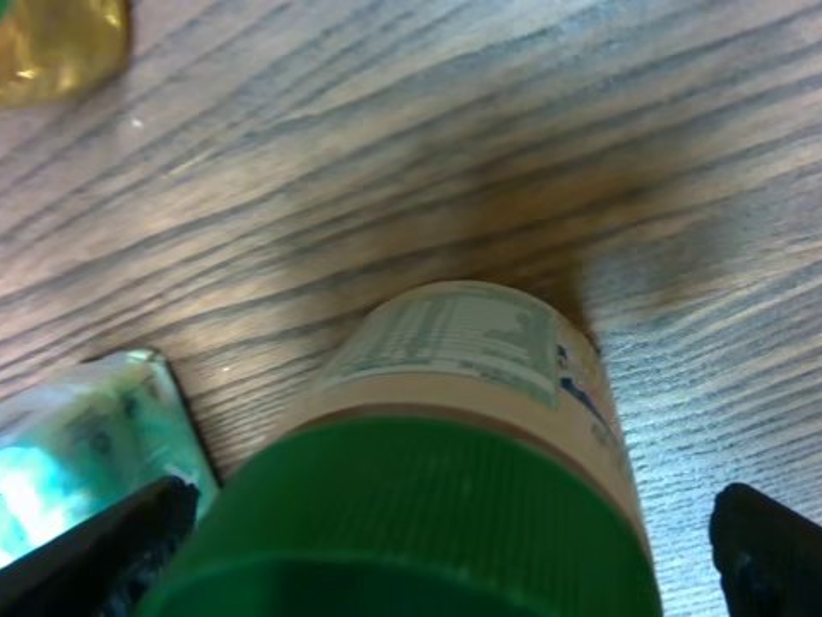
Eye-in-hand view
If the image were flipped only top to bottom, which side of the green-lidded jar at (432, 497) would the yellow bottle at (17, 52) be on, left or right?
left
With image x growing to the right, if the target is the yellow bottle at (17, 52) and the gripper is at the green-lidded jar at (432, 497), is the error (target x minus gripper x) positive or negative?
negative
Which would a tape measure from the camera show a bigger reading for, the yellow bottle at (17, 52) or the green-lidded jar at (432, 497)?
the yellow bottle
